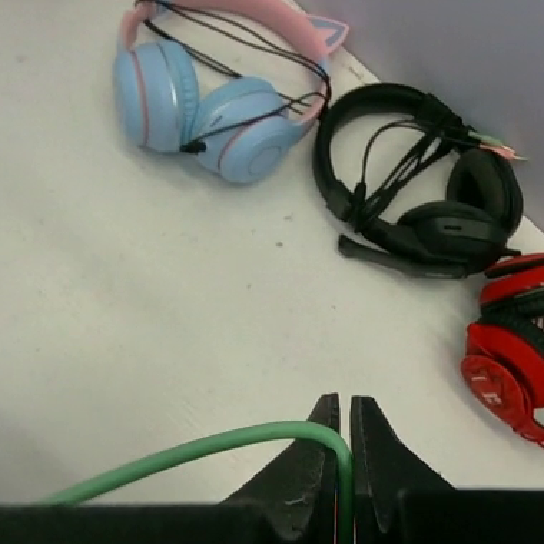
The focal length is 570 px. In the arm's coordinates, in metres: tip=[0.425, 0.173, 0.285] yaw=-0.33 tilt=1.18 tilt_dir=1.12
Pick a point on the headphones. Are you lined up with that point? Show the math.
Headphones: at (453, 236)
Going straight down, the gripper lands at: (230, 467)
Gap right in the image ≈ 0.161 m
Gap up in the image ≈ 0.179 m
Image right, in the arm's axes = (cos(yaw), sin(yaw)) = (cos(-0.33), sin(-0.33)) = (0.946, -0.324)
Image up, in the arm's axes = (-sin(yaw), cos(yaw)) = (0.324, 0.946)
Move = gap right × image right + gap up × image up = 0.161 × (0.946, -0.324) + 0.179 × (0.324, 0.946) = (0.210, 0.117) m
Target = tip + move = (0.425, 0.173) + (0.210, 0.117) = (0.635, 0.290) m
Length of the move = √(0.210² + 0.117²) = 0.240 m
Lined up (within 0.02 m)? 0.240 ≥ 0.02, so no
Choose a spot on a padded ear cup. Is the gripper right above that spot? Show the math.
Padded ear cup: at (244, 153)
Going straight down, the gripper lands at: (230, 467)
Gap right in the image ≈ -0.009 m (measured in the arm's xy plane; from this camera angle, the point appears right of the landing spot)
Gap up in the image ≈ 0.227 m
Image right, in the arm's axes = (cos(yaw), sin(yaw)) = (cos(-0.33), sin(-0.33)) = (0.946, -0.324)
Image up, in the arm's axes = (-sin(yaw), cos(yaw)) = (0.324, 0.946)
Move = gap right × image right + gap up × image up = -0.009 × (0.946, -0.324) + 0.227 × (0.324, 0.946) = (0.065, 0.218) m
Target = tip + move = (0.425, 0.173) + (0.065, 0.218) = (0.490, 0.391) m
Length of the move = √(0.065² + 0.218²) = 0.227 m
Lined up (within 0.02 m)? 0.227 ≥ 0.02, so no
